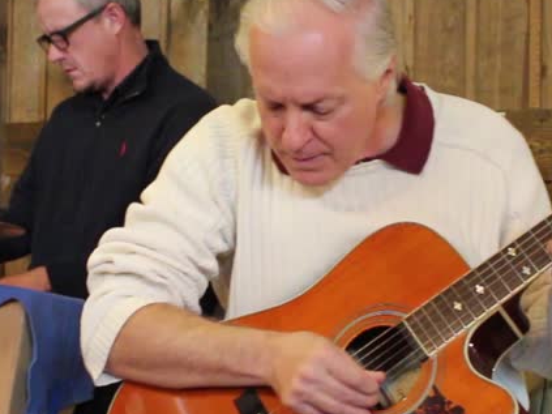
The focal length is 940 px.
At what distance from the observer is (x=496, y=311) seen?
1.24m

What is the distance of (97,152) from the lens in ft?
7.31

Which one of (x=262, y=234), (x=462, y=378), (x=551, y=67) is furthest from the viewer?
(x=551, y=67)

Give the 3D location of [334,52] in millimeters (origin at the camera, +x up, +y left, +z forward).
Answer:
(207, -79, 1262)

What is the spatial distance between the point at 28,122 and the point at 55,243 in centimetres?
69

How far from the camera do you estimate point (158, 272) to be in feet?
4.42

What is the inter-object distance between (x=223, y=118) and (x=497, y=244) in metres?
0.47

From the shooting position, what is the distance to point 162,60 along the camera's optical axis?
2316 millimetres

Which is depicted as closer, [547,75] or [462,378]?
[462,378]

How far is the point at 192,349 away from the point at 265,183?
0.30 meters

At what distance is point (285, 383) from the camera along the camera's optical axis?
1176mm

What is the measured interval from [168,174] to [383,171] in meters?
0.33

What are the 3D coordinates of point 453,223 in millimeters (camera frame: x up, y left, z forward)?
(-25, -262, 1377)

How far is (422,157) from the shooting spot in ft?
4.57

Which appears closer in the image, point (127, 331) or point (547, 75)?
point (127, 331)

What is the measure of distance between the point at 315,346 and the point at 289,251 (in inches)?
9.3

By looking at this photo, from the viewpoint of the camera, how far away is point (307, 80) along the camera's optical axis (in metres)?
1.26

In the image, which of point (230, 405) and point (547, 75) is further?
point (547, 75)

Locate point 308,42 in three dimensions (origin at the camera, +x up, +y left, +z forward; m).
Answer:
(0.22, -0.04, 1.25)

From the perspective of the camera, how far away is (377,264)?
4.21 ft

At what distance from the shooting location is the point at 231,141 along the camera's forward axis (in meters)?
1.46

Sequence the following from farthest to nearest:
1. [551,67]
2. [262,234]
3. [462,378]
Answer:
[551,67] > [262,234] > [462,378]

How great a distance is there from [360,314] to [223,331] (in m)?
0.19
